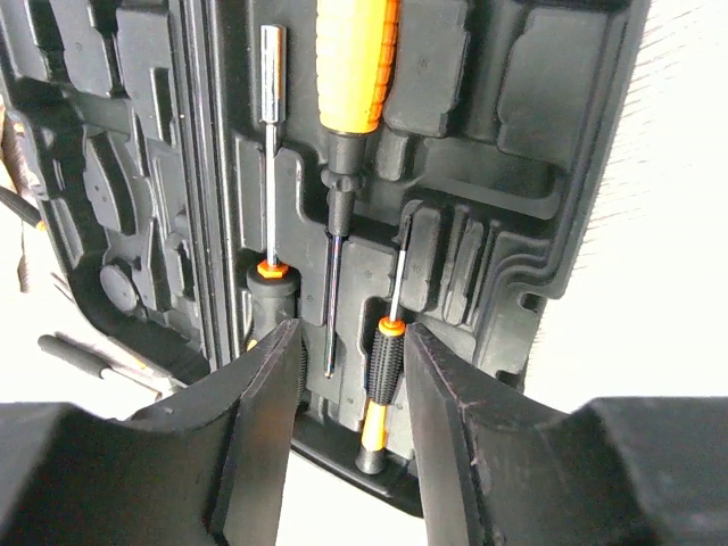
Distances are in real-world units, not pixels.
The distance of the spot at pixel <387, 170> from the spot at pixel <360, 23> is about 50 mm.
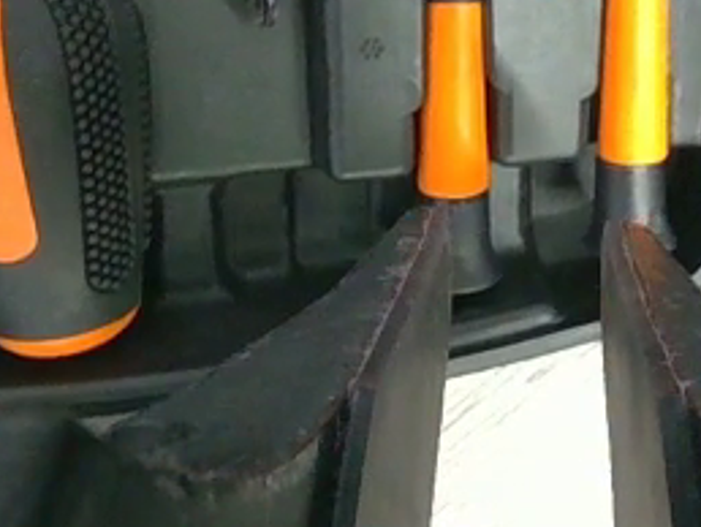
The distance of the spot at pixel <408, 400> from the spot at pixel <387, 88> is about 69 mm.
